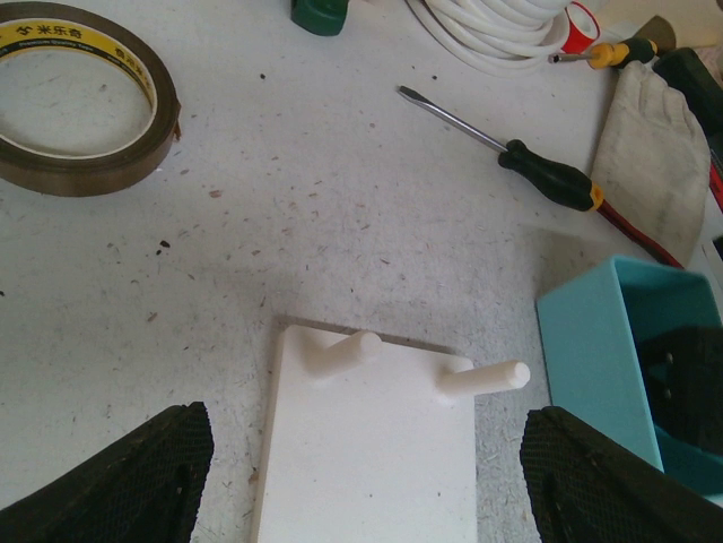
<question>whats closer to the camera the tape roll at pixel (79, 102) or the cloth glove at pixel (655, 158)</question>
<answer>tape roll</answer>
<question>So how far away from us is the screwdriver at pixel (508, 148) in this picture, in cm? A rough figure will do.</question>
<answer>36</answer>
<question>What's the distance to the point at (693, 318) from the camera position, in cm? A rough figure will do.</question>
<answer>28</answer>
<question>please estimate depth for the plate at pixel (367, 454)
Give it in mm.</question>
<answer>222</answer>
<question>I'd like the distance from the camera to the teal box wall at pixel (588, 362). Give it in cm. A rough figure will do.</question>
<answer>28</answer>
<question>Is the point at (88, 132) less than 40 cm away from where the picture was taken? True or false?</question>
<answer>true</answer>
